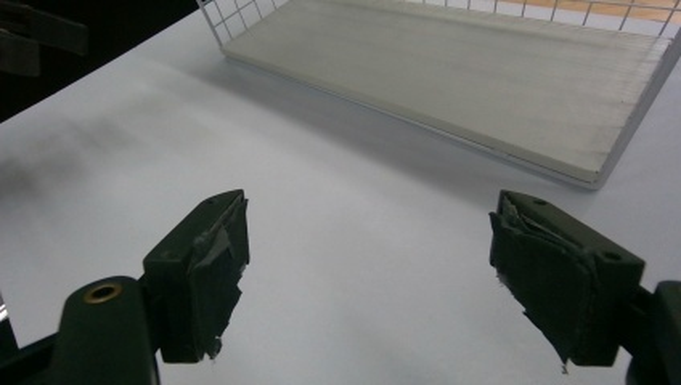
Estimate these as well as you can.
Q: Tell me how much more distant the point at (320,202) is than the point at (238,246).
A: Depth difference is 0.160 m.
Q: Which is the closer of the two, the point at (34,217) or the point at (53,132)?
A: Looks like the point at (34,217).
Q: In this picture, how far from the camera is the point at (548,18)?
A: It's 0.307 m away.
Q: between the point at (122,145) and the point at (106,273) which is further from camera
A: I think the point at (122,145).
